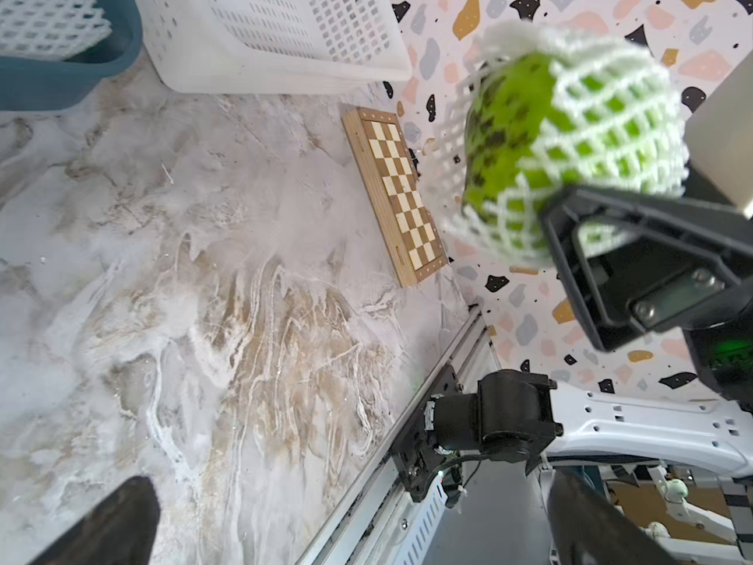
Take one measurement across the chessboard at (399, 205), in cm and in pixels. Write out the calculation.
Real size ≈ 23.6 cm
Edge pixels: (365, 108), (425, 277)
Size in the image = √((425 − 365)² + (277 − 108)²) = 179 px
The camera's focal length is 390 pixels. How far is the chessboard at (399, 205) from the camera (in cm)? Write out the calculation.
Depth = focal length × real size ÷ size in the image = 390 × 23.6 ÷ 179 = 51.4 cm
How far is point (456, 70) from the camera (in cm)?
68.3
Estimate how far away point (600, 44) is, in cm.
12.7
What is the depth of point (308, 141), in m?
0.469
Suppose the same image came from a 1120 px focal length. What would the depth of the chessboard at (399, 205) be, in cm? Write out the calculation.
Depth = focal length × real size ÷ size in the image = 1120 × 23.6 ÷ 179 = 147.7 cm
